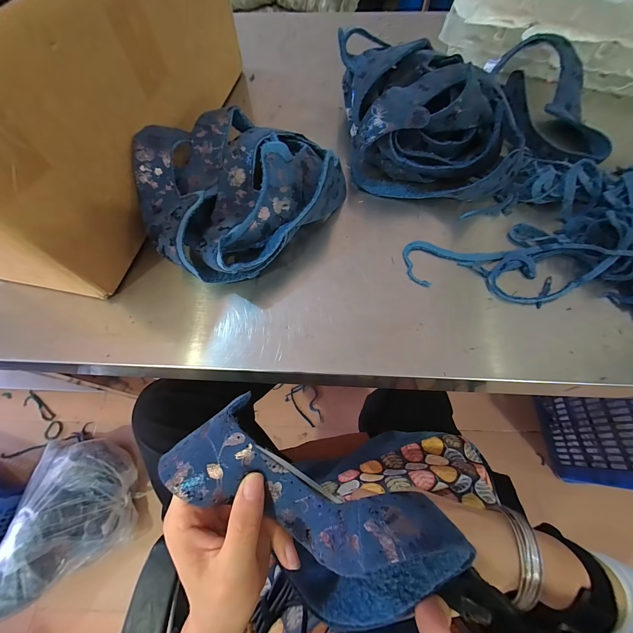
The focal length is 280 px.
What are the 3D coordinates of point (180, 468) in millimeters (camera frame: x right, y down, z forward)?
(-85, 95, 178)

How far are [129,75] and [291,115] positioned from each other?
25.9cm

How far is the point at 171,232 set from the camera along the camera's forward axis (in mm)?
299

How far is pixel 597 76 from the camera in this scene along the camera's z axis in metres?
0.489

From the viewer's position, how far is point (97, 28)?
0.825 feet

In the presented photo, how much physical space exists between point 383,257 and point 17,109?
0.338 metres

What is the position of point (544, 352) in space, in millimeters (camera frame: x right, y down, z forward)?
(250, 39, 310)

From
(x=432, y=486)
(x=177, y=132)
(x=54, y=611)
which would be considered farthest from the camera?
(x=54, y=611)

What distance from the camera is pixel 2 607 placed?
26.61 inches

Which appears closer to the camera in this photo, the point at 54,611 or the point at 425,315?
the point at 425,315

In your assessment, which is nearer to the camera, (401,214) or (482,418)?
(401,214)

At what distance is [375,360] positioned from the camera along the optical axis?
0.291 metres

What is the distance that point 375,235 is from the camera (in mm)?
356

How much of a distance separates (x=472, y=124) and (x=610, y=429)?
3.251 ft

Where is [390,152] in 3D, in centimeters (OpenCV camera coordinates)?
(9.3, -20.5, 35.2)

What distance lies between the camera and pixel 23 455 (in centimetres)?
102.5

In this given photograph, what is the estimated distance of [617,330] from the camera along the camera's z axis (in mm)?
299

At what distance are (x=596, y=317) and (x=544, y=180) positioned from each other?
188 mm

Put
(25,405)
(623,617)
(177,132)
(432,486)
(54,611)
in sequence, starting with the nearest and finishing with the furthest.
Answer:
(623,617)
(177,132)
(432,486)
(54,611)
(25,405)

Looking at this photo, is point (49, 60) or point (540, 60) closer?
point (49, 60)

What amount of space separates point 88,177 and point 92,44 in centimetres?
11.1

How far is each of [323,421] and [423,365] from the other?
849 mm

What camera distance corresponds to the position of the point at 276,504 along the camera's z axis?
181mm
